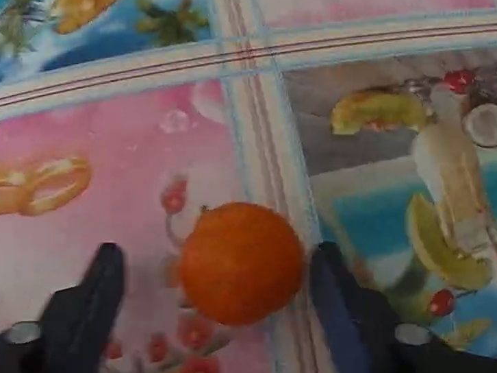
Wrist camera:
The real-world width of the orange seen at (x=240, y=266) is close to 1.2 inches.
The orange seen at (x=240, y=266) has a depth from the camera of 3.9 inches.
